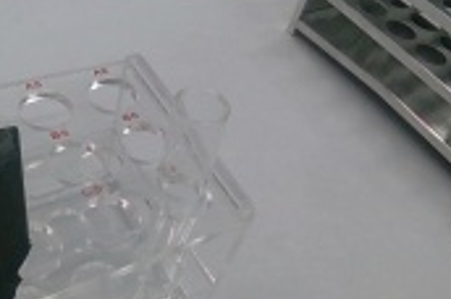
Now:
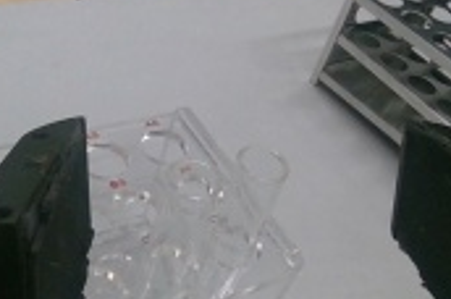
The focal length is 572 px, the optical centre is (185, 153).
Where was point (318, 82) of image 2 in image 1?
[296, 32]
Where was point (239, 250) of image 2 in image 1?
[188, 200]
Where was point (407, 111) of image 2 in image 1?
[388, 59]
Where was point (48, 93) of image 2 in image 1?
[10, 48]
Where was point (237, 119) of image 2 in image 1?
[209, 71]
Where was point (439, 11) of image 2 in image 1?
out of view
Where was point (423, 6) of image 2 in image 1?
out of view
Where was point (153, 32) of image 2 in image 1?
out of view
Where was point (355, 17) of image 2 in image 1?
out of view
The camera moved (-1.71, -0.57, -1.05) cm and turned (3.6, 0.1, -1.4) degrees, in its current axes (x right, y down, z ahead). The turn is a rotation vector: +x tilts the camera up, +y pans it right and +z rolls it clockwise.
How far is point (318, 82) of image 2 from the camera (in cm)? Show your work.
Match in image 1: (296, 32)
Lens distortion: small
Without the rotation = (296, 32) rotated by (-3.6, -0.1, 1.4) degrees = (296, 72)
Disparity in x = 296 − 318 = -22 px
Pixels from centre = 296 − 185 = 111 px
Depth = (focal length × move right − pixels from centre × move ahead) / disparity = (572 × (-1.71) − 111 × (-1.05)) / (-22) = (-978.12 − (-116.55)) / (-22) = -861.57 / (-22) = 39.2 cm
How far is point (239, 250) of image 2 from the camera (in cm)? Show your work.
Match in image 1: (188, 200)
Lens distortion: small
Without the rotation = (188, 200) rotated by (-3.6, -0.1, 1.4) degrees = (185, 236)
Disparity in x = 185 − 239 = -54 px
Pixels from centre = 185 − 185 = 0 px
Depth = (focal length × move right − pixels from centre × move ahead) / disparity = (572 × (-1.71) − 0 × (-1.05)) / (-54) = (-978.12 − 0) / (-54) = -978.12 / (-54) = 18.1 cm
